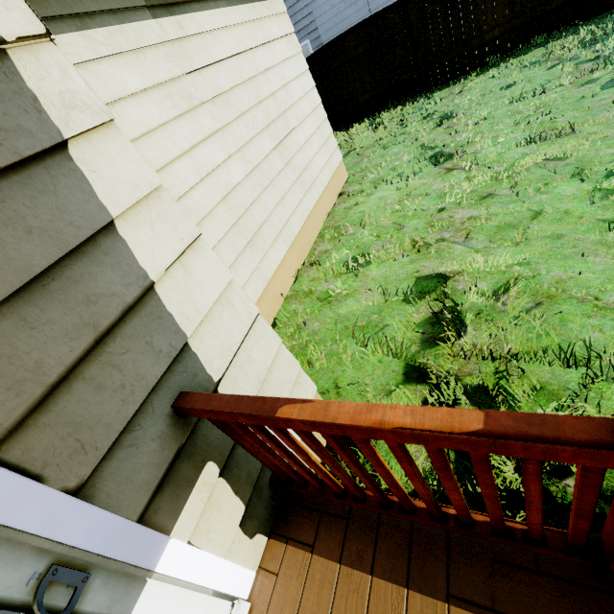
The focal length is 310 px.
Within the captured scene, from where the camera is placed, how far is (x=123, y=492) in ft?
3.30

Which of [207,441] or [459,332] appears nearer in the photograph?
[207,441]

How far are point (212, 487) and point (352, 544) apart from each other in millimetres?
669

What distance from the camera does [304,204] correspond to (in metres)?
4.44

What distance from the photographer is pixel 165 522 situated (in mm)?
1116

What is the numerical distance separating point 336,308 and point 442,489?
1.88 meters

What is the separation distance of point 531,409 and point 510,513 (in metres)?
0.58

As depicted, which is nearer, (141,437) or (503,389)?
(141,437)

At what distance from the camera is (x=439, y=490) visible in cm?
165

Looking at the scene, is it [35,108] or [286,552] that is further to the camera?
[286,552]

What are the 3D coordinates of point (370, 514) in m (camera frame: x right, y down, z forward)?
(0.29, 0.95, 1.41)

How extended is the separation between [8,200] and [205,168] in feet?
7.56

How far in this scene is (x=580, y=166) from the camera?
10.2 ft

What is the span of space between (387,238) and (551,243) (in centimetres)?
163

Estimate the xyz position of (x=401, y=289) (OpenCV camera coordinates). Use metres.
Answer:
(0.92, -0.17, 2.97)

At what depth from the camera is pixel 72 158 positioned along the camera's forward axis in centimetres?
99

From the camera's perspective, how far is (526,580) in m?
1.06

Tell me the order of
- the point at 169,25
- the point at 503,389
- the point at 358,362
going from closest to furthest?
the point at 503,389, the point at 358,362, the point at 169,25

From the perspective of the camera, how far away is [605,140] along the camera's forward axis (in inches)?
127

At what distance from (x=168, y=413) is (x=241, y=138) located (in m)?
3.18

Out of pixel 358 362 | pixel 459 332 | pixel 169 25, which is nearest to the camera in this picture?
pixel 459 332

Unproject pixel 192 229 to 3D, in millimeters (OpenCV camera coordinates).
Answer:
(-503, -339, 1347)

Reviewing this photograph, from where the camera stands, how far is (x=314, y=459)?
122 centimetres
